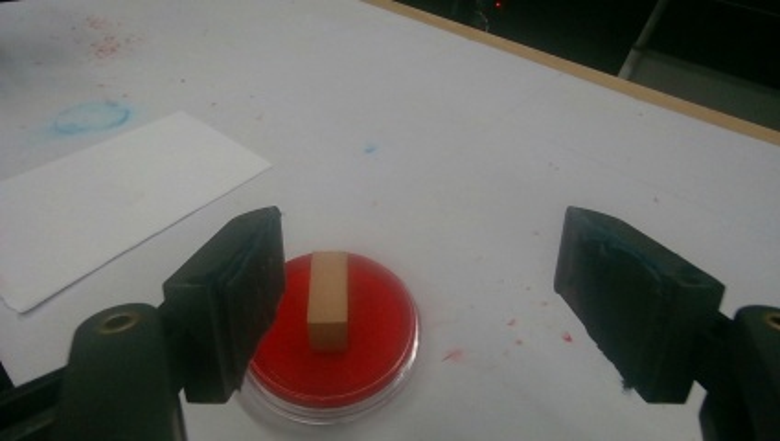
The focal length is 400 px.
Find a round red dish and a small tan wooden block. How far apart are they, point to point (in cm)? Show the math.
Round red dish: pixel (317, 386), depth ≈ 15.2 cm
Small tan wooden block: pixel (328, 289), depth ≈ 15.7 cm
Difference across the image ≈ 3.7 cm
Depth difference = 15.7 - 15.2 = 0.5 cm
Distance = sqrt(difference across the image^2 + depth difference^2) = sqrt(3.7^2 + 0.5^2) = 3.7 cm
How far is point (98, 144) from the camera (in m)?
0.273
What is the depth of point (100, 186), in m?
0.243
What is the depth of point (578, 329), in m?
0.199
